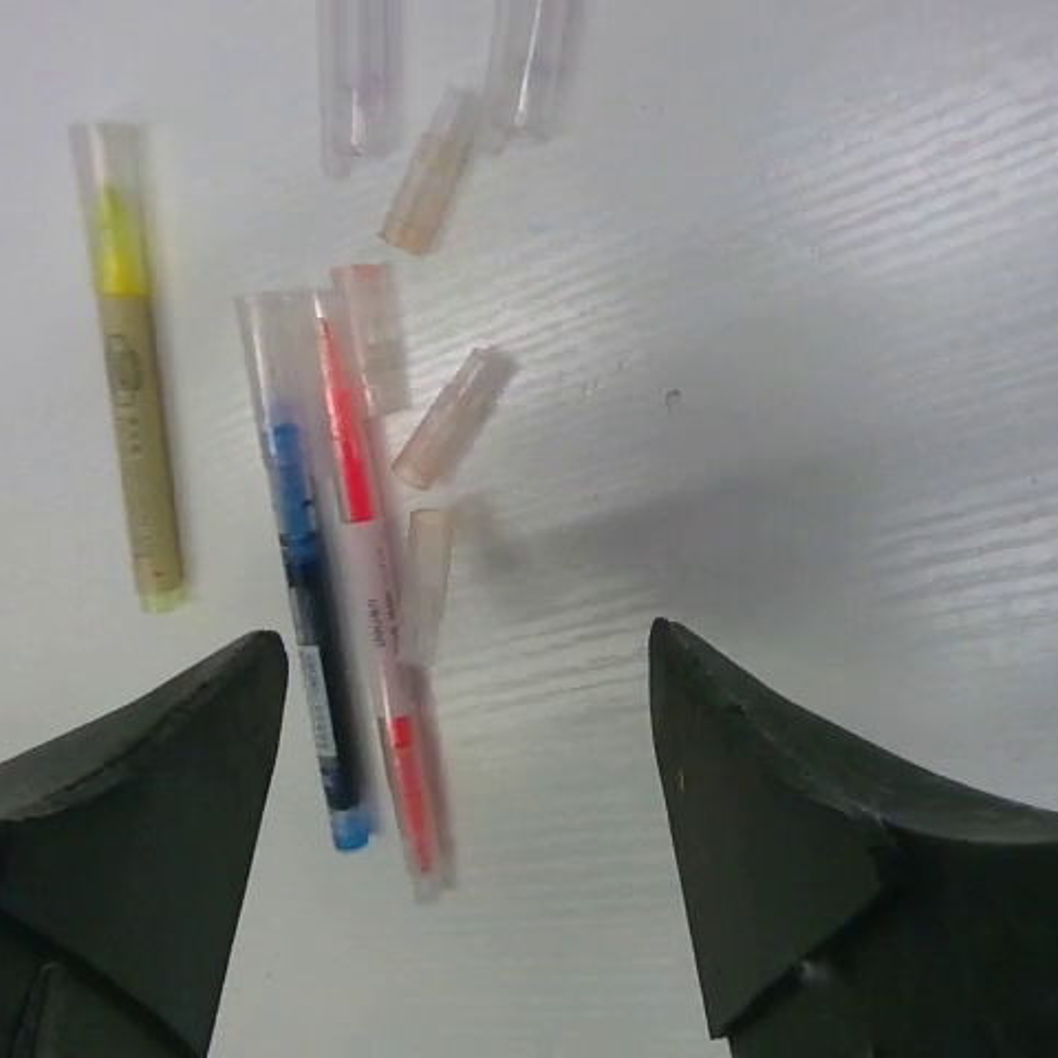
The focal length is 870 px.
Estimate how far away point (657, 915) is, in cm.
20.7
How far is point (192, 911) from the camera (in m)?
0.103
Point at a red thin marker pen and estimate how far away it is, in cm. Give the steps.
Pixel: (366, 549)
Edges: (322, 293), (422, 897)
Size in pixels = sqrt((422 - 322)^2 + (897 - 293)^2) = 612 px
Real size: about 15.4 cm
Depth = focal length * real size / size in pixels = 870 * 15.4 / 612 = 21.9 cm
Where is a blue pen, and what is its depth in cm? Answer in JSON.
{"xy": [278, 320], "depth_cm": 20.0}
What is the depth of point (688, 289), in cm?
17.1
